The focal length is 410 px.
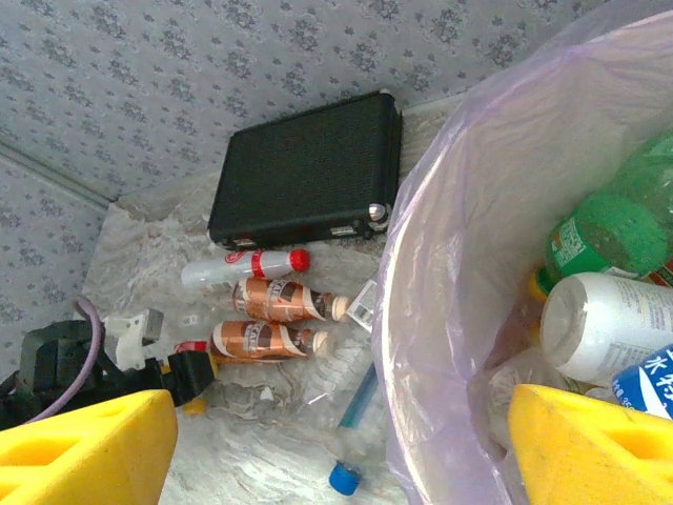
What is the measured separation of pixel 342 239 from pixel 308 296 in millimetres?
105

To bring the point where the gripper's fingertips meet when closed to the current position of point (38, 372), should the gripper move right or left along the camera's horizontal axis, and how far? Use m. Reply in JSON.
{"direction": "left", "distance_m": 0.288}

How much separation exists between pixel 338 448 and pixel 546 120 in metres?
0.408

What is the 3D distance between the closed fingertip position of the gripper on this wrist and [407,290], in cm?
11.6

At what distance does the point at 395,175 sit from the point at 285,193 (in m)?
0.158

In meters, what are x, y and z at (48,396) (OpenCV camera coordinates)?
(-0.283, 0.140, 0.397)

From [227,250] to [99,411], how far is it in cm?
63.1

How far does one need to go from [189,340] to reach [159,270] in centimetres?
17.8

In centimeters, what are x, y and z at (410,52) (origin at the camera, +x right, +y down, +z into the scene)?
(9.9, -27.4, 55.7)

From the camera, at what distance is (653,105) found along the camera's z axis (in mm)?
218

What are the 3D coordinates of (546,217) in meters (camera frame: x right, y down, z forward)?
(0.152, -0.026, 0.299)

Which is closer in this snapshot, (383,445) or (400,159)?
(383,445)

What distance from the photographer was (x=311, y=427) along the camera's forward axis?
0.502m

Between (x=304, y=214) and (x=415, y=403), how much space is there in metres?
0.405

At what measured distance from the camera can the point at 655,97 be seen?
8.38 inches

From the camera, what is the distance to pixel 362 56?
1.863ft

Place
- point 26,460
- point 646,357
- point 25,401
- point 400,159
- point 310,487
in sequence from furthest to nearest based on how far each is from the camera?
point 400,159
point 310,487
point 25,401
point 646,357
point 26,460

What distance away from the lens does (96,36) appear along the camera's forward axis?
0.568 m

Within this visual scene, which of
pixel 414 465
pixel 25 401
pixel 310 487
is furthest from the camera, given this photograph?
pixel 310 487

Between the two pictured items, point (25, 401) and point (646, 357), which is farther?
point (25, 401)

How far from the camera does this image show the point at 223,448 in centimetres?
55.0

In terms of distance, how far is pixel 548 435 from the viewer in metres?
0.077

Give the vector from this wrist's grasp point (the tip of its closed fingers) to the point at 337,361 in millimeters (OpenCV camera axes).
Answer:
(-2, 102, 427)

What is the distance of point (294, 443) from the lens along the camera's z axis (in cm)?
50.4

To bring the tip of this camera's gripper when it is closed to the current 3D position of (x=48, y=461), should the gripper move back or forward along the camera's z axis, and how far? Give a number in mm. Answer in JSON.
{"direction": "back", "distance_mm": 22}

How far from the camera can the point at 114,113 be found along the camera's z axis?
2.327 feet

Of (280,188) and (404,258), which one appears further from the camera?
(280,188)
